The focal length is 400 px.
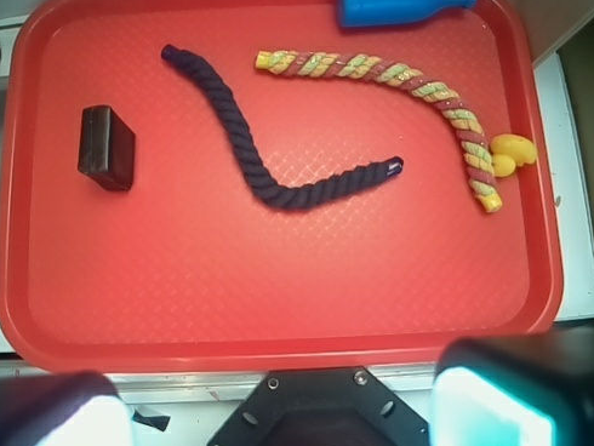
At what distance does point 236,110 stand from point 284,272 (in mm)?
129

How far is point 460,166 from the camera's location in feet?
1.038

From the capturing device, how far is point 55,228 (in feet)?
0.976

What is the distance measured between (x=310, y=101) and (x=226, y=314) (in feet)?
0.587

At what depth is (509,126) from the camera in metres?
0.323

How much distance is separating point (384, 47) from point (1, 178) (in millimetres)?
321

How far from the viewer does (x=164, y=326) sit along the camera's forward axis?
290 millimetres

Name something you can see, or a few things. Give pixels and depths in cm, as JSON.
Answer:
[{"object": "red tray", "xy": [284, 279], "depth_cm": 30.0}, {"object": "blue bottle", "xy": [398, 3], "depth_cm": 30.9}]

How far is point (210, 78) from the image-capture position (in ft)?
1.024

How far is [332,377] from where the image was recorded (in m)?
0.278

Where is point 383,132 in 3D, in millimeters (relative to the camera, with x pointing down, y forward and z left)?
(-71, 319, -69)

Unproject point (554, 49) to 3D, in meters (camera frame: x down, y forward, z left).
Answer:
(-0.133, 0.296, -0.196)

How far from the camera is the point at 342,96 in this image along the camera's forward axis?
1.059 feet

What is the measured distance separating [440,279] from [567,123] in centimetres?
17.8

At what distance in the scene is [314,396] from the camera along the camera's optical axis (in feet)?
0.886
